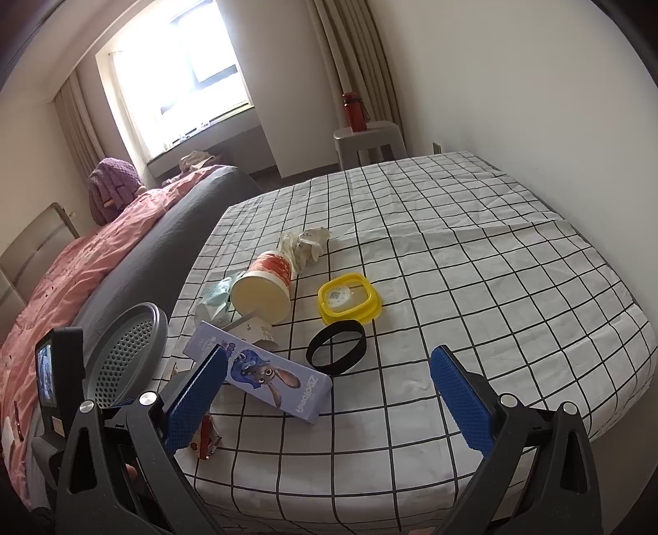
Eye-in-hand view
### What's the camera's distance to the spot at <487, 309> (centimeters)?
Roughly 23.0 centimeters.

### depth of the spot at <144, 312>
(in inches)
It's roughly 15.7 inches from the lens.

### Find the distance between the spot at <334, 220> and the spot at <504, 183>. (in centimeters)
Roughly 36.5 centimeters.

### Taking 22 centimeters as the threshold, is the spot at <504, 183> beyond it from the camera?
Yes.

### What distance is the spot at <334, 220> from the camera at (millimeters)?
The depth is 451 millimeters.

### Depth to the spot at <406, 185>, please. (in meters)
About 0.488 meters.

